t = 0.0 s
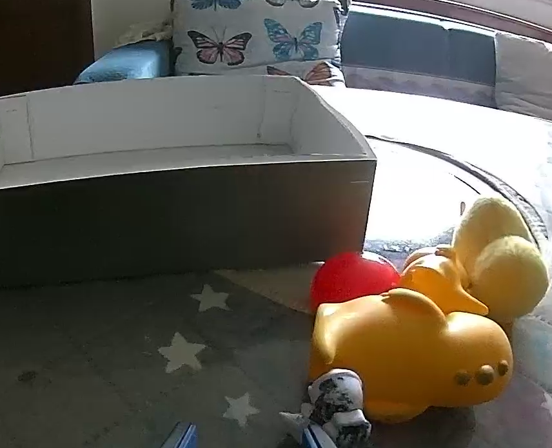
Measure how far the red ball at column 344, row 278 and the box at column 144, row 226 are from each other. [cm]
11.0 cm

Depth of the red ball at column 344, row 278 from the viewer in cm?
24.8 cm

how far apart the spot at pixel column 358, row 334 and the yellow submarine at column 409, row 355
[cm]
2.3 cm

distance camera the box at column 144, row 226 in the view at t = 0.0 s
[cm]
25.4 cm

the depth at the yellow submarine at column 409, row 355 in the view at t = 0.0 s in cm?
18.2 cm

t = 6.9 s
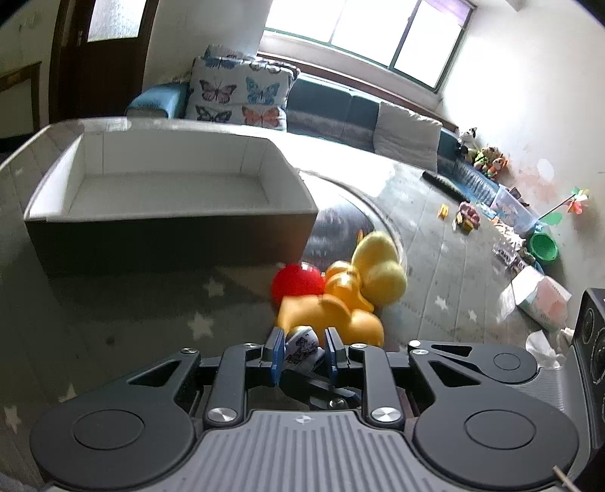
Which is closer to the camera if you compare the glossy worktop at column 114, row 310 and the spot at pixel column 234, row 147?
The glossy worktop at column 114, row 310

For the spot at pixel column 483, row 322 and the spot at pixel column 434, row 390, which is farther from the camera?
The spot at pixel column 483, row 322

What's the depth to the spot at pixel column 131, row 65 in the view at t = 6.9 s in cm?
136.0 cm

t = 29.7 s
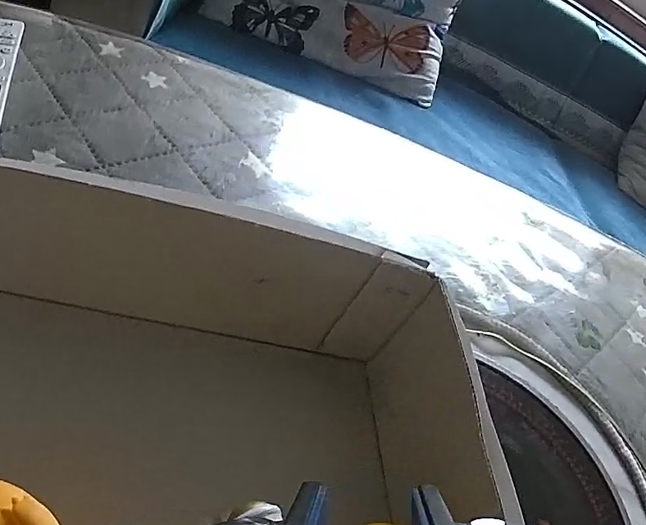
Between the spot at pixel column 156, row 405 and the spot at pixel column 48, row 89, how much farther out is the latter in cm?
13.5 cm

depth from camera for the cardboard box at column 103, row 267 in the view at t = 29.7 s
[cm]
24.3 cm

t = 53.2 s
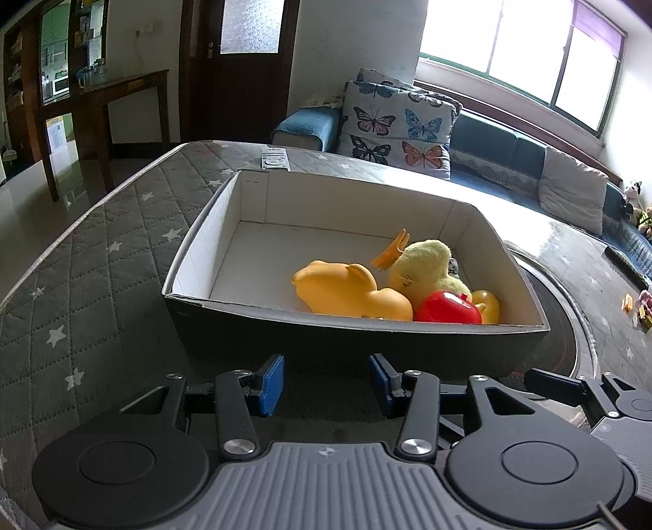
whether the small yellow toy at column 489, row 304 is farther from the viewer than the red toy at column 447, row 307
Yes

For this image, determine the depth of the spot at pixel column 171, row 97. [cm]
173.9 cm

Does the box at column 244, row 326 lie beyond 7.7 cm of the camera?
Yes

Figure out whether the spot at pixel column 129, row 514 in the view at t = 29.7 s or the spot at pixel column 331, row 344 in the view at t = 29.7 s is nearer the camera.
The spot at pixel column 129, row 514 in the view at t = 29.7 s

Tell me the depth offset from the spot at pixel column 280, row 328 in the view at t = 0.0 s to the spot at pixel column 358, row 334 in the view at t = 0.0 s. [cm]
-6.2 cm

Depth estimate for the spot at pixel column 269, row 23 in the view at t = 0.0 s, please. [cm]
162.8 cm

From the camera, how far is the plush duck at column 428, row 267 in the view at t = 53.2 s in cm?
24.0 cm

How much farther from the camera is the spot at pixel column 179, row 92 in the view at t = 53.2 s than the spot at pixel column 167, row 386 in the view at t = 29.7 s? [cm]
146.7 cm

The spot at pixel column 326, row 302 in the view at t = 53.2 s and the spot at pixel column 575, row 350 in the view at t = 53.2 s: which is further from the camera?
The spot at pixel column 575, row 350 in the view at t = 53.2 s

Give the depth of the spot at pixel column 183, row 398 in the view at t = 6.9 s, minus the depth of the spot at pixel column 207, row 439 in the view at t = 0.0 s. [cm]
-11.3 cm

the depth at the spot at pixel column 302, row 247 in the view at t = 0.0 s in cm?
28.9 cm

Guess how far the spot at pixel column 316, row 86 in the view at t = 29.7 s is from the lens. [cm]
129.2 cm

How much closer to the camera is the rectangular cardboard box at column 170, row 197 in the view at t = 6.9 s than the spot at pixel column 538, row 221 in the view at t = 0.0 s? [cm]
6.9 cm

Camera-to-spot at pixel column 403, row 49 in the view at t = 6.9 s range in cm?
217.6 cm

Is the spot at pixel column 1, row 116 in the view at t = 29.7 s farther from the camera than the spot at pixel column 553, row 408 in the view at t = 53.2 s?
Yes

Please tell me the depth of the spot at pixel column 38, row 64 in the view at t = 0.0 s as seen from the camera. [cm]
208.3 cm

